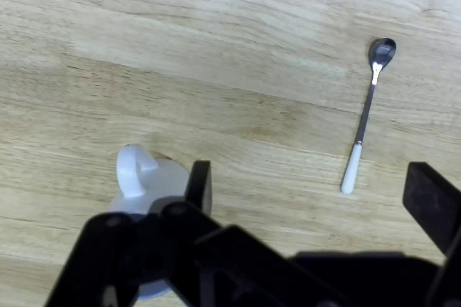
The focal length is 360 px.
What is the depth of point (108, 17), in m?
0.356
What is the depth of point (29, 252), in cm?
43.4
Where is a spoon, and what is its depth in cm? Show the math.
Position in the image: (384, 46)
Edges: (341, 186), (386, 38)
Span in the image = √((386 − 341)² + (186 − 38)²) = 155 px
Physical span ≈ 16.9 cm
Distance from the camera = focal length × physical span / span in the image = 360 × 16.9 / 155 = 39.3 cm
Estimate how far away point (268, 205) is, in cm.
42.6
